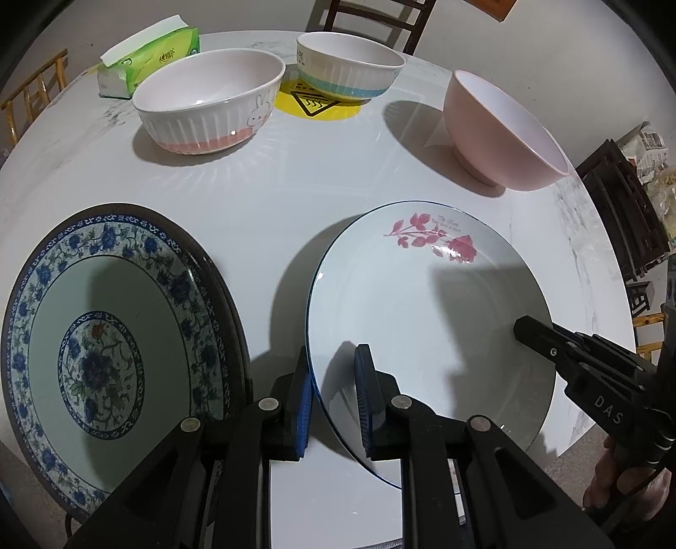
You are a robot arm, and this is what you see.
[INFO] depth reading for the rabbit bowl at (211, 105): 10.7 centimeters
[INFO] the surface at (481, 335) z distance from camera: 15.6 centimeters
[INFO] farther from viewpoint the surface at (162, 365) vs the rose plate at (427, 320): The rose plate at (427, 320)
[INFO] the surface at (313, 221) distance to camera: 16.3 centimeters
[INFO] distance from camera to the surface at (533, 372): 13.5 centimeters
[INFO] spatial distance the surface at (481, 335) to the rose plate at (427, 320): 4.5 centimeters
